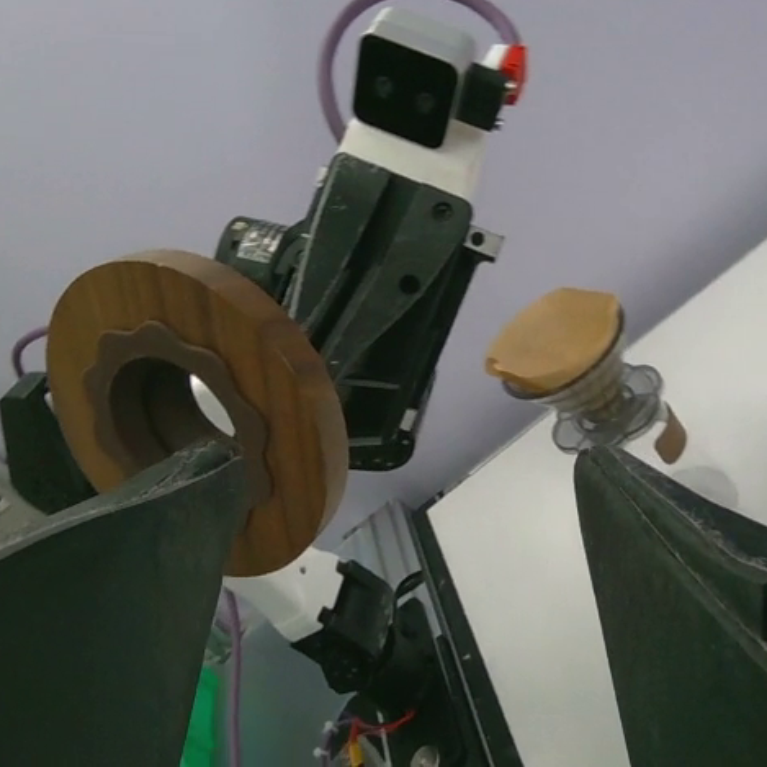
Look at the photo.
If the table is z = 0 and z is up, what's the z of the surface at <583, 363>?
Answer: 8.4 in
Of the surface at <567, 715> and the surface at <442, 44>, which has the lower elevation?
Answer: The surface at <567, 715>
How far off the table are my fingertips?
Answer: 15.8 in
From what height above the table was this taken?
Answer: 18.6 in
